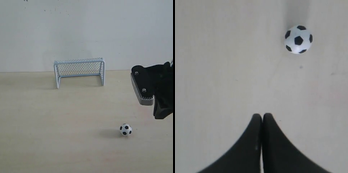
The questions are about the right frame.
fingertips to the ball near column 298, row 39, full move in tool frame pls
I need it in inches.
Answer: 1.6 inches right, then 1.7 inches up, then 4.2 inches forward
